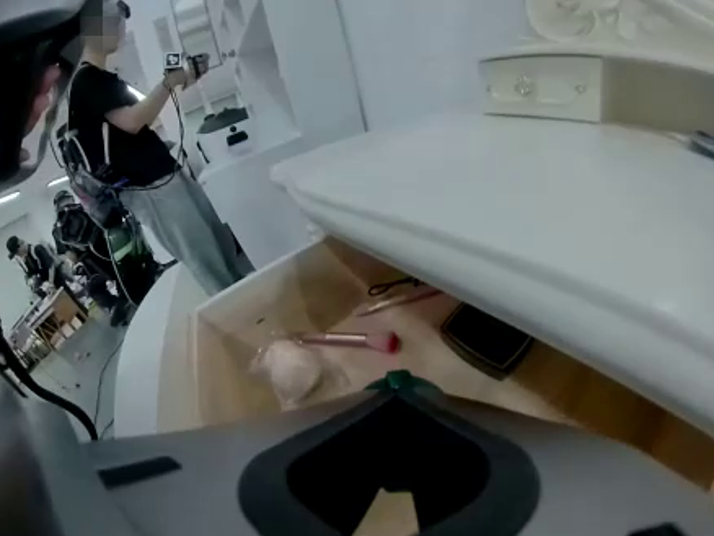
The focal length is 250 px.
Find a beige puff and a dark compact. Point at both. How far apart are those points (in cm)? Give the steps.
Beige puff: at (286, 367), depth ≈ 17.4 cm
Dark compact: at (486, 338), depth ≈ 17.4 cm
Offset in the image plane ≈ 15.4 cm
Depth offset = 17.4 - 17.4 = 0.0 cm
Distance = √(offset in the image plane² + depth offset²) = √(15.4² + 0.0²) = 15.4 cm
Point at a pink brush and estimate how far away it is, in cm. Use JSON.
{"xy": [341, 338], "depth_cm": 21.4}
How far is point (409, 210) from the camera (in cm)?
10.6
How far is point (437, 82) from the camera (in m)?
0.521
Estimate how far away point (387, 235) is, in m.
0.105
